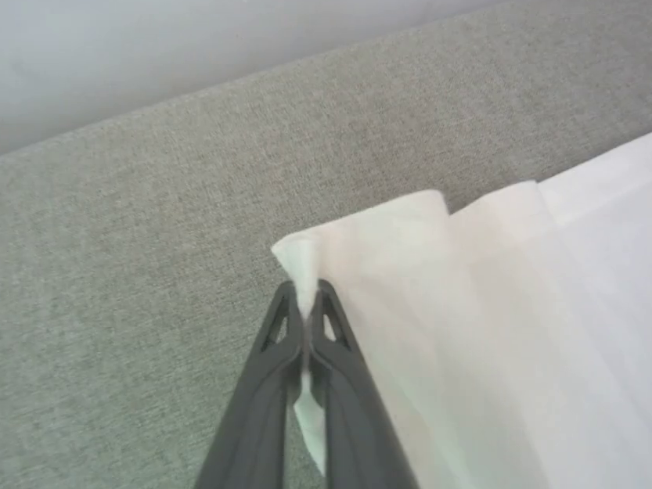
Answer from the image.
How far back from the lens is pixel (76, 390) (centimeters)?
12.0cm.
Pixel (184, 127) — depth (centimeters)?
16.1cm.
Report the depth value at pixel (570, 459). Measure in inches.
4.6in.
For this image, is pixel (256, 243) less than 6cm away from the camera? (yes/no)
No.
